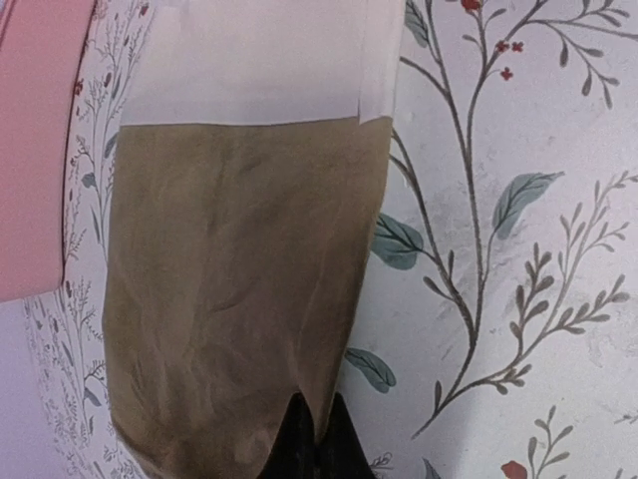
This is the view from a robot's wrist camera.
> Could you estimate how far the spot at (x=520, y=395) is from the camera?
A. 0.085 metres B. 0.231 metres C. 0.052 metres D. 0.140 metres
A.
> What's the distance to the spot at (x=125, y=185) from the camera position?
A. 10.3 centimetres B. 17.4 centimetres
B.
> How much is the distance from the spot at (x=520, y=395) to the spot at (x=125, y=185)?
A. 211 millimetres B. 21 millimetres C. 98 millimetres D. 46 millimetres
A.
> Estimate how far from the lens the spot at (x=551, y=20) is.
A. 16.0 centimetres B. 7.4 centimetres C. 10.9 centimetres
B.
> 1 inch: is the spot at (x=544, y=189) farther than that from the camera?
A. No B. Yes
B.
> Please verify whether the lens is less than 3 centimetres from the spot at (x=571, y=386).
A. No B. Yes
A.
